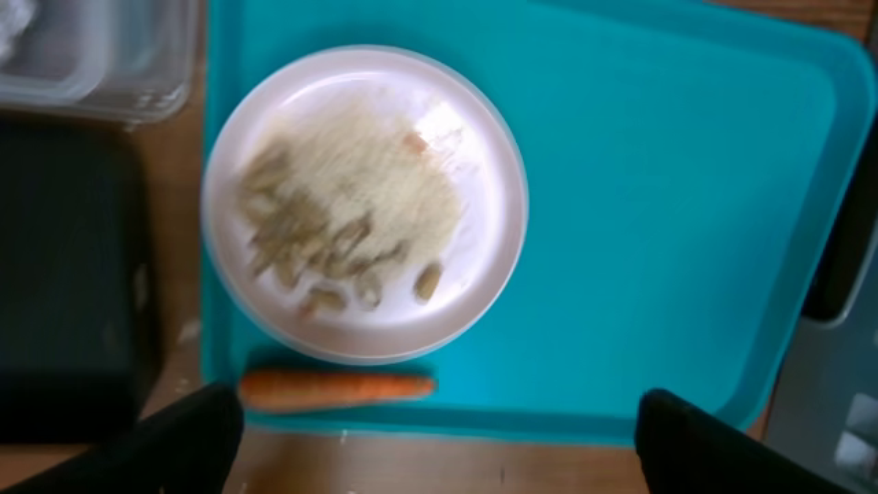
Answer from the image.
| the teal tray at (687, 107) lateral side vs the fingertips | Right |
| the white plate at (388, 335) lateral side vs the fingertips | Left |
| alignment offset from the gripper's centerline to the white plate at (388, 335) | 1.3 inches left and 4.3 inches down |
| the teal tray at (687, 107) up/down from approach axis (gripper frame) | 1.1 inches up |
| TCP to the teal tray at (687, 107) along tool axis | 9.0 inches |
